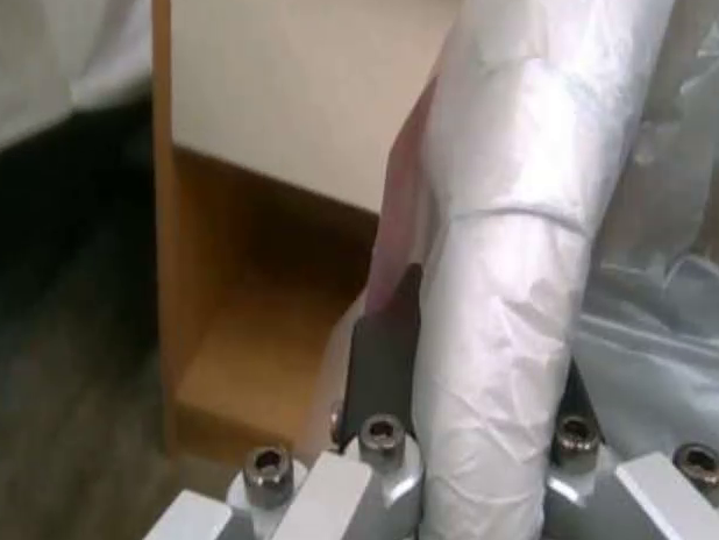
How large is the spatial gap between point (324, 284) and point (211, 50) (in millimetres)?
333

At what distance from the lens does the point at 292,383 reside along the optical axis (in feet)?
1.93

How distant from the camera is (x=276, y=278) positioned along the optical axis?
2.248 ft

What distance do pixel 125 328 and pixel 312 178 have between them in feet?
1.19

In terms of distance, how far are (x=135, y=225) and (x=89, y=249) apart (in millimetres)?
64

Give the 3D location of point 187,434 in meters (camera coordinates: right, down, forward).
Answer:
(-0.168, 0.122, 0.570)

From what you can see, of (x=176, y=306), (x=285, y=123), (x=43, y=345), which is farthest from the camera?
(x=43, y=345)

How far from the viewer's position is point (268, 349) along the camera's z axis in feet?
2.01

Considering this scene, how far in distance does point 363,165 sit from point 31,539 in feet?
1.28

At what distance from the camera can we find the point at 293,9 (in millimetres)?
369

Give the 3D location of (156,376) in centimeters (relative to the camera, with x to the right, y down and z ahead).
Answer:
(-22.1, 8.8, 63.6)

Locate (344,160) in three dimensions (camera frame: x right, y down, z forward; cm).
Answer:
(-0.9, -5.8, 40.6)

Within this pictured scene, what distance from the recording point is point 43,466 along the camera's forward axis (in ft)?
1.83

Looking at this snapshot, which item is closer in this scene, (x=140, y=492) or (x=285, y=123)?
(x=285, y=123)

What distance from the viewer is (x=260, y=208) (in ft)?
2.21

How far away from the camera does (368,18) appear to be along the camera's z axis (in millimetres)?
360

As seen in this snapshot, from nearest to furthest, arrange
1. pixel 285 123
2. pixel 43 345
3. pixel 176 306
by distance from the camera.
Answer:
pixel 285 123 → pixel 176 306 → pixel 43 345

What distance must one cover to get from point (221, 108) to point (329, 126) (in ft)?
0.26

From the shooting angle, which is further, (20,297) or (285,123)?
(20,297)

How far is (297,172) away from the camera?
0.42 metres

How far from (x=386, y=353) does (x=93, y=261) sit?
698mm

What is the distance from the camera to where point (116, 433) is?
0.59 m

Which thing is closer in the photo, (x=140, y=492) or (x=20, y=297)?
(x=140, y=492)
